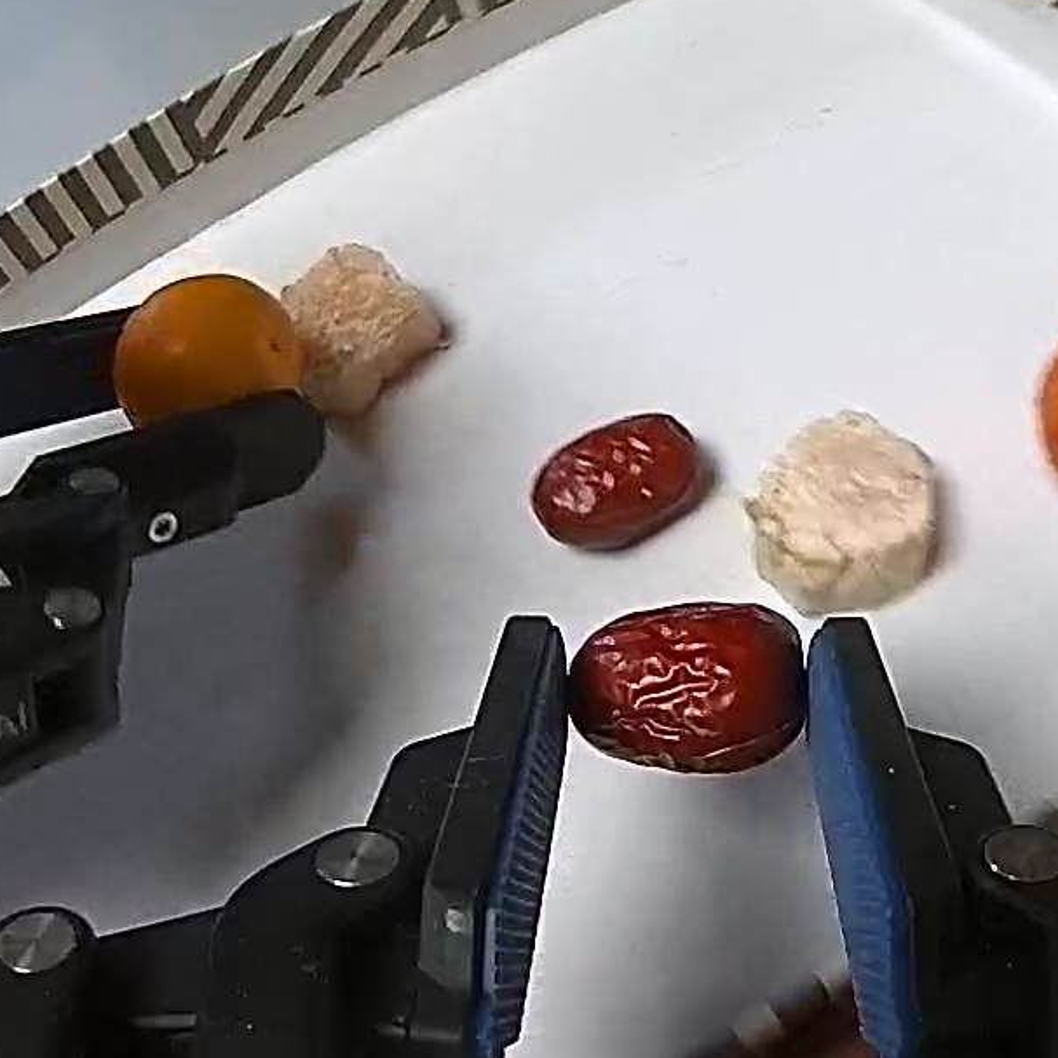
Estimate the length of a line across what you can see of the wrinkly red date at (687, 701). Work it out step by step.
Actual span ≈ 1.9 cm
Opposite edges: (687, 603), (687, 774)
Span in pixels = 774 - 603 = 171 px
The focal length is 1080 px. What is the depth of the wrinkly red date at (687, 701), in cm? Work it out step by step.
Distance = focal length * actual span / span in pixels = 1080 * 1.9 / 171 = 12.0 cm
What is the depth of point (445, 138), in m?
0.256
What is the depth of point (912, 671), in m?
0.159
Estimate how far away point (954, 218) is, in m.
0.214
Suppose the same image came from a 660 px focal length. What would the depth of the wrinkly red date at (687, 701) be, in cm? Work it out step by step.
Distance = focal length * actual span / span in pixels = 660 * 1.9 / 171 = 7.3 cm
